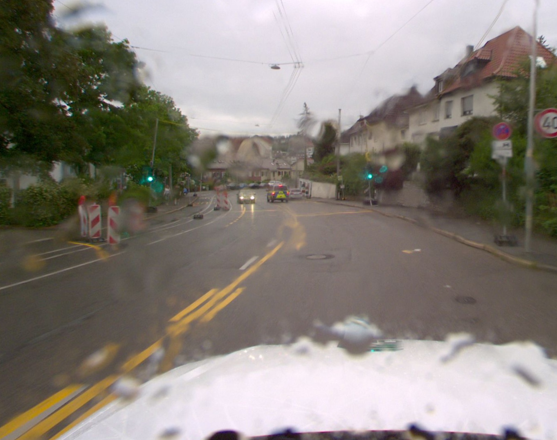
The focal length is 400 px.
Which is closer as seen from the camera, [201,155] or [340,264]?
[340,264]

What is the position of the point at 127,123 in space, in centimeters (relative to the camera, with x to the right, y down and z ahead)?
(-869, -581, 2602)

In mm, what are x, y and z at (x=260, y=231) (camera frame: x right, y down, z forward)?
(-514, 410, 15374)

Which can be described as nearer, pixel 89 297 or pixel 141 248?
pixel 89 297

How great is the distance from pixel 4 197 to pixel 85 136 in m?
5.83

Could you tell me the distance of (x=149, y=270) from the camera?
8.69 metres

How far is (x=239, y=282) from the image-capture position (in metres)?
7.04

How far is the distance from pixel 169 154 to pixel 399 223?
28878mm

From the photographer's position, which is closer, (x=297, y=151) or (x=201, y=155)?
(x=201, y=155)

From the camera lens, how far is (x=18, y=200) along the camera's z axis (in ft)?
62.7

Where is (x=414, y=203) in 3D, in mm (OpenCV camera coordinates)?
(8648, -956, 23883)

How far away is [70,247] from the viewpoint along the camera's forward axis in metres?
12.8

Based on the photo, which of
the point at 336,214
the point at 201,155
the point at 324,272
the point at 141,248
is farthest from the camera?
the point at 201,155

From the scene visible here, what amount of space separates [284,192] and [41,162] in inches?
1041

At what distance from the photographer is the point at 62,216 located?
20.4m

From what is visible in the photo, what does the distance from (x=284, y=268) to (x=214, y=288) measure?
1.76 meters

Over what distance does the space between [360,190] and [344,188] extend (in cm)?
506

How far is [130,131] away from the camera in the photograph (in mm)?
25249

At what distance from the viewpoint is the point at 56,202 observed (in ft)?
63.6

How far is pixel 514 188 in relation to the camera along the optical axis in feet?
41.2

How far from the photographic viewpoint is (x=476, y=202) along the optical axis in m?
15.4

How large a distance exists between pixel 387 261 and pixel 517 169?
7.08m

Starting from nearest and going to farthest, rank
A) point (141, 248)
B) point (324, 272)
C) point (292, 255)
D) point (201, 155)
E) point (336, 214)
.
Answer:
point (324, 272) → point (292, 255) → point (141, 248) → point (336, 214) → point (201, 155)
